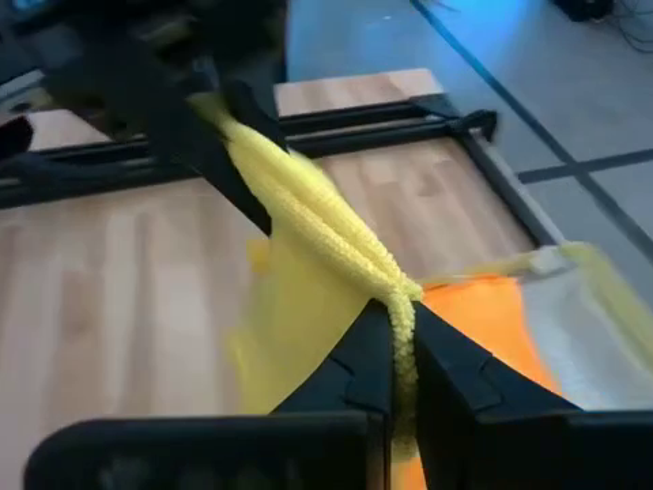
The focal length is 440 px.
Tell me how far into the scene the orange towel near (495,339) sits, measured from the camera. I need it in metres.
The distance from the camera to the orange towel near (495,339) is 0.367 meters.

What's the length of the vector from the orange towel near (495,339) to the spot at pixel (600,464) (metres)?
The Euclidean distance from the orange towel near (495,339) to the spot at pixel (600,464) measures 0.360 meters.

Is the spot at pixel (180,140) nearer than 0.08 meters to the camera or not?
No

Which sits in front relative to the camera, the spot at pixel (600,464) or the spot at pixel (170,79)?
Comparing the spot at pixel (600,464) and the spot at pixel (170,79), the smaller distance from the camera belongs to the spot at pixel (600,464).

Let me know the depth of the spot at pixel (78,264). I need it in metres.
The spot at pixel (78,264) is at a depth of 0.474 meters.

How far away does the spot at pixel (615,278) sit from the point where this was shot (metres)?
The spot at pixel (615,278) lies at roughly 0.406 meters from the camera.

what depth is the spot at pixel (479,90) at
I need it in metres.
The spot at pixel (479,90) is at a depth of 2.277 meters.

